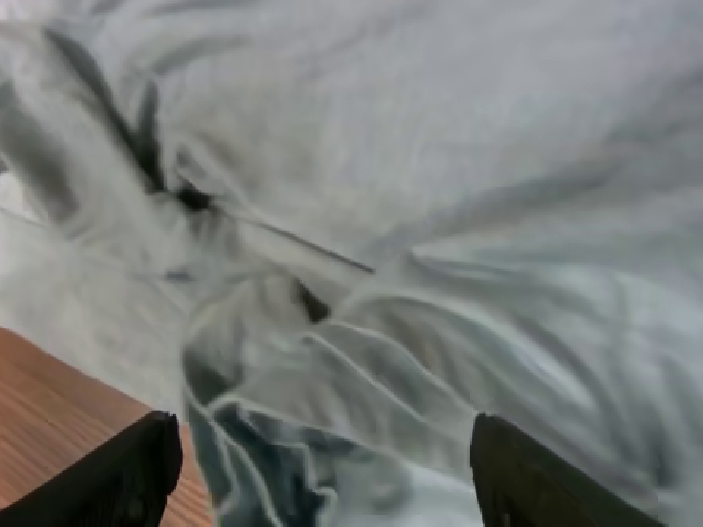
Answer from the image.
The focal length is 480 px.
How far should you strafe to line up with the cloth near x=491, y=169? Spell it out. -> Right by six centimetres.
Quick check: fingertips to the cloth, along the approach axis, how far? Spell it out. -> Nine centimetres.
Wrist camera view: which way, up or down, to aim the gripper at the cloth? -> Up.
